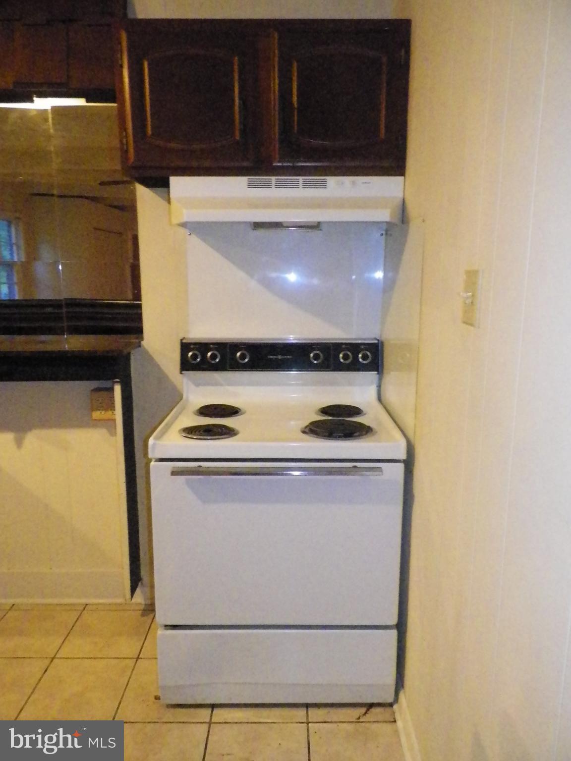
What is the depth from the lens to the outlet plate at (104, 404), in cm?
220.4
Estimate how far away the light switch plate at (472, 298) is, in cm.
112.5
